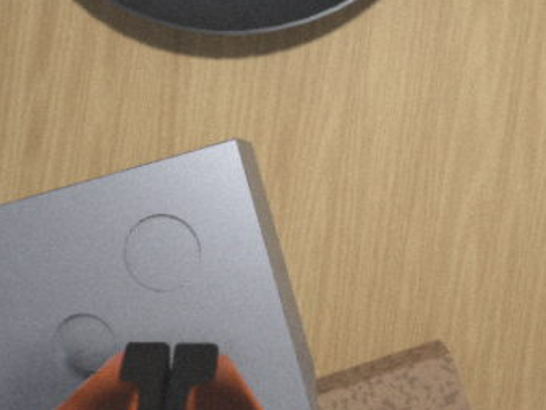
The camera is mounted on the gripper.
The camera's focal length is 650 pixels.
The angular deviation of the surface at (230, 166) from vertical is 90 degrees.
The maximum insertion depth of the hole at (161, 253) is 0.3 cm.
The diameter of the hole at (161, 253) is 2.3 cm.
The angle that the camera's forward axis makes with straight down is 5 degrees.
